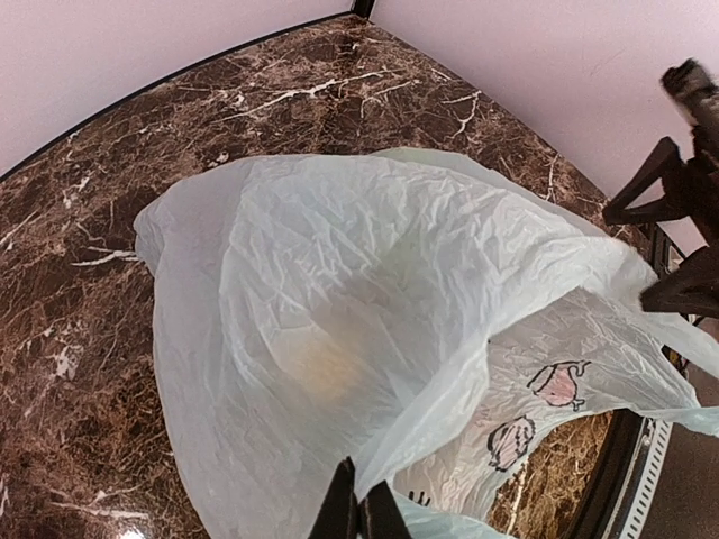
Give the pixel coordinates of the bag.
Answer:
[371, 281]

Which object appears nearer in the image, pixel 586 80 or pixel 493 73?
pixel 586 80

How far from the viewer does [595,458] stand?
328mm

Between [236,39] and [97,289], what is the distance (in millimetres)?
441

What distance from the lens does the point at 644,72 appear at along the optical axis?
0.441 meters

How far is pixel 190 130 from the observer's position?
1.313 ft

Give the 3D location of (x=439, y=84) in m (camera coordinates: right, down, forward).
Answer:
(0.148, -0.306, 0.573)

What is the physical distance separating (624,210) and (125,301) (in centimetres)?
40.3

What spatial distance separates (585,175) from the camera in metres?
0.632

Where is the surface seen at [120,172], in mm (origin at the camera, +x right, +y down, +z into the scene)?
(-244, -105, 353)

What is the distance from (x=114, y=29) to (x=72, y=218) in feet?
0.773

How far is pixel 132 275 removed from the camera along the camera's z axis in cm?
30.7

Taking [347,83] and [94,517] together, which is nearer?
[94,517]

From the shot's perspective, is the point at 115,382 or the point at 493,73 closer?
the point at 115,382

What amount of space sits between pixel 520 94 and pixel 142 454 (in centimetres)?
77.1

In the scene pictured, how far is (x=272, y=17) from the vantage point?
53.5 centimetres

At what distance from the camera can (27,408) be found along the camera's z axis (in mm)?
227

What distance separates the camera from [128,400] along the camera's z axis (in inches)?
10.22
